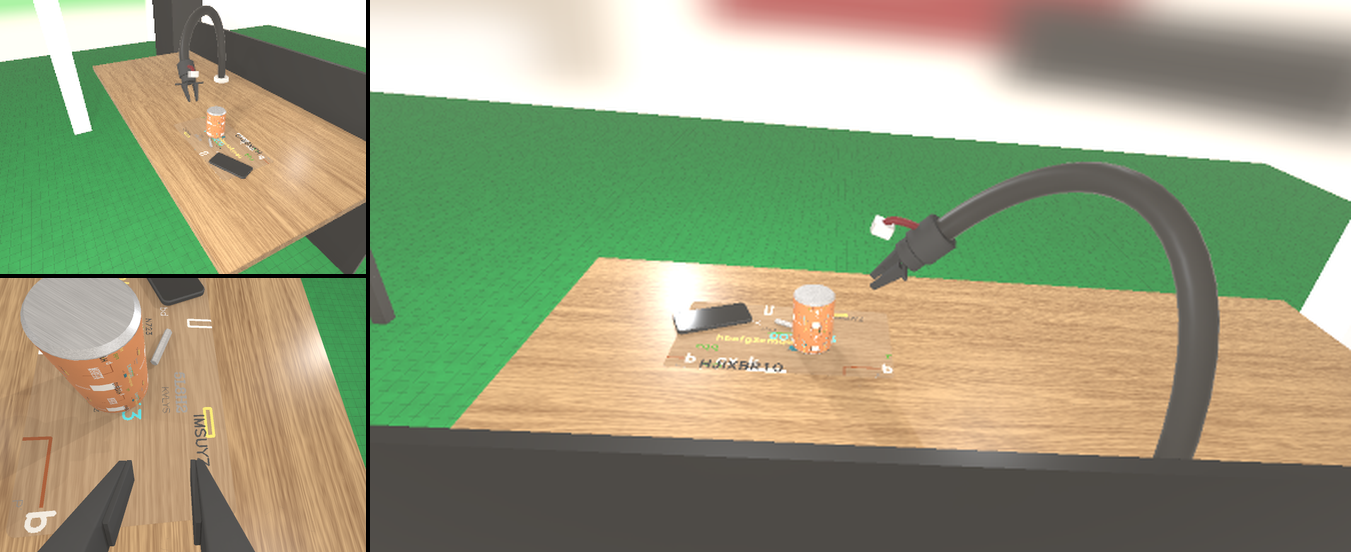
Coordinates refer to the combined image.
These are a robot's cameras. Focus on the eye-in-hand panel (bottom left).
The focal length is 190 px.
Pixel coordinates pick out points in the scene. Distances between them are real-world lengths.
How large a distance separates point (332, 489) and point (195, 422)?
17.2 centimetres

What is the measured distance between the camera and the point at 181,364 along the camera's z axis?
246mm

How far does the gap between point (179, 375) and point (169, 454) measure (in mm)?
97

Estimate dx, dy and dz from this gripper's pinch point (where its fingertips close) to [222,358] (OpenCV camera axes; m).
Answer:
(0.062, -0.101, 0.162)

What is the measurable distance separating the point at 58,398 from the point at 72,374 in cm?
10.0

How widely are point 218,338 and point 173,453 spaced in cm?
16.7

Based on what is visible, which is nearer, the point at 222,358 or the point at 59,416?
the point at 59,416

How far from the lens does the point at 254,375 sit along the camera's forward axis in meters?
0.254

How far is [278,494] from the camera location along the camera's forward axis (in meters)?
0.211

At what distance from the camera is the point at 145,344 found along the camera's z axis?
0.248 m

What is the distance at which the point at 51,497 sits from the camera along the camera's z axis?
0.184 meters

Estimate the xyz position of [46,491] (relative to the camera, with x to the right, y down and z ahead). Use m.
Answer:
(-0.130, 0.073, 0.185)

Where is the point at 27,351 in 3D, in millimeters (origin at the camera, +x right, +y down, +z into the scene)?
(-182, -74, 227)

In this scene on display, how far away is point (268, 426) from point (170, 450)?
4.78 inches

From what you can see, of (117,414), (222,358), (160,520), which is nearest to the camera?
(160,520)

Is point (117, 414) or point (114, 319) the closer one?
point (114, 319)

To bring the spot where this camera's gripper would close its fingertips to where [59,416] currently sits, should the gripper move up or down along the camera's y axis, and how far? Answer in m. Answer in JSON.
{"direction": "up", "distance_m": 0.025}

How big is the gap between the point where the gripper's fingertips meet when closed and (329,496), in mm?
222

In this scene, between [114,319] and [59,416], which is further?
[59,416]

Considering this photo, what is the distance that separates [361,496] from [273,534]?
0.117 m

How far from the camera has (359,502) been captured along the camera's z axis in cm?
21.9

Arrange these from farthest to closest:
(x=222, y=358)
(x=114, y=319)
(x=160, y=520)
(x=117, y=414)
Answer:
1. (x=222, y=358)
2. (x=117, y=414)
3. (x=160, y=520)
4. (x=114, y=319)

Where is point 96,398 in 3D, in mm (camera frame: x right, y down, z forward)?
(-77, -15, 174)

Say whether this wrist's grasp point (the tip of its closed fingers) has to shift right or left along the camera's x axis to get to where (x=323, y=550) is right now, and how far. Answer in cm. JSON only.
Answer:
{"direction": "right", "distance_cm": 15.4}

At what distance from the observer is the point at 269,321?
287 millimetres

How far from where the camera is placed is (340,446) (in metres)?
0.238

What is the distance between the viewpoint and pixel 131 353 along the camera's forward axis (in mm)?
137
